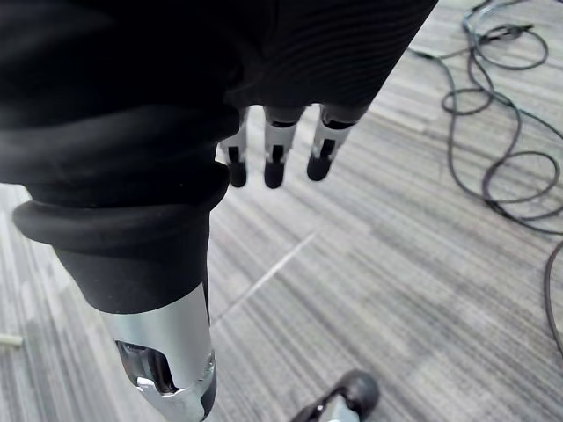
Checking: how far is the spot at pixel <163, 276> from my camera right now in centimeters? Answer: 6.1 cm.
depth of the spot at pixel <372, 214> relative to the spot at pixel <35, 229>, how much more
Answer in centimeters. Answer: 54.8 cm.
Is the spot at pixel <301, 283> more distant from the camera than 30 cm? (yes/no) Answer: Yes.
How far does the camera sit from the spot at pixel <405, 221> in centimeters? Answer: 56.8 cm.
Is the spot at pixel <336, 242> less than 40 cm away from where the picture was taken? (yes/no) Answer: No.
What's the z-distance of the spot at pixel <444, 229> from the camera in centimeters? Answer: 53.4 cm.
Find the distance between the spot at pixel <372, 214> and the spot at pixel <444, 229>. Answer in centimeters. Answer: 14.0 cm.
